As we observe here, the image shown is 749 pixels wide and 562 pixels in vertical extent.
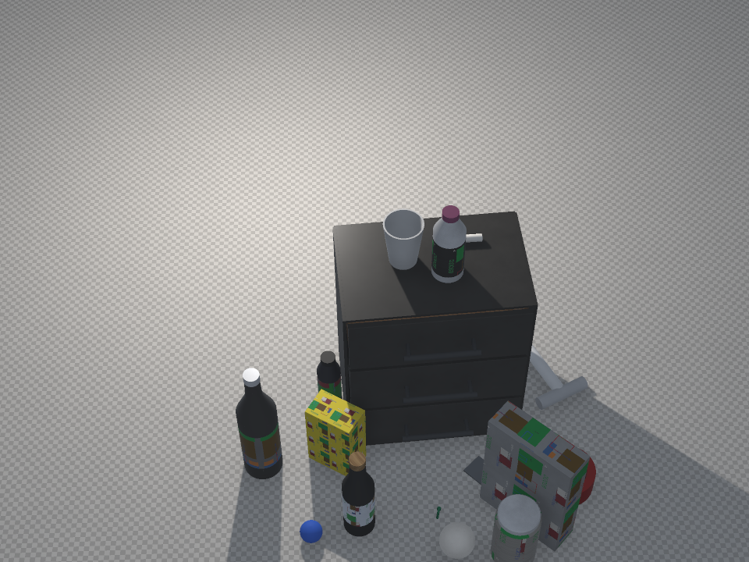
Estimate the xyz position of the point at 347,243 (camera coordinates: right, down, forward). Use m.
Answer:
(-0.049, -0.068, 2.330)

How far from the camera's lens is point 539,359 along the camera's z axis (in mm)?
2626

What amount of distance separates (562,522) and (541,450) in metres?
0.177

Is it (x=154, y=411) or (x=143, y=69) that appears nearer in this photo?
(x=154, y=411)

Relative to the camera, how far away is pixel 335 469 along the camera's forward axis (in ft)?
8.159

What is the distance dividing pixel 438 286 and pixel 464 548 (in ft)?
1.595

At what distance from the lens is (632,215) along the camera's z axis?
2.910 m

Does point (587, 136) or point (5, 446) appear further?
point (587, 136)

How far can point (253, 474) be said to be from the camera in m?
2.475

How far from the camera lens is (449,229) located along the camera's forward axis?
2.176 meters

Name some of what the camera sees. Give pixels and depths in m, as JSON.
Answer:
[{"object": "box", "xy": [534, 470], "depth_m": 2.240}]

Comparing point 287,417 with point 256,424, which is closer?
point 256,424

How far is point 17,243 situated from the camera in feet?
9.409

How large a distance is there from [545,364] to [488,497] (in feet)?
1.107

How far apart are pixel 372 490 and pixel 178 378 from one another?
1.799 feet

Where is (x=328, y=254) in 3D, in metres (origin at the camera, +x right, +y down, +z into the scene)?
(-0.104, -0.060, 2.843)

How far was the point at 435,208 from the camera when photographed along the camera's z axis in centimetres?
292.8

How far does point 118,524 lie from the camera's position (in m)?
2.422
